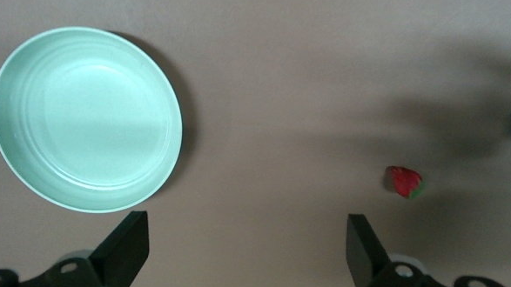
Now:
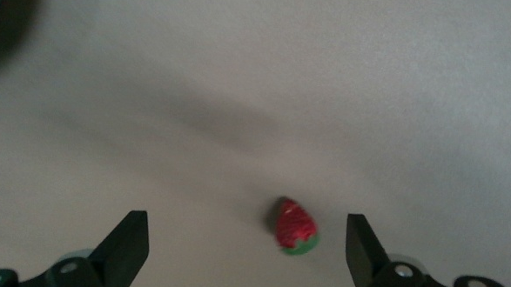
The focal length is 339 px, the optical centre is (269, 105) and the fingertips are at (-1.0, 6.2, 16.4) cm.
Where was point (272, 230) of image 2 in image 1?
[391, 189]
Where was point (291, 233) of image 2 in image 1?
[405, 185]
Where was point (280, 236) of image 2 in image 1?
[399, 190]
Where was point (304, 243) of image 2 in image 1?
[416, 189]
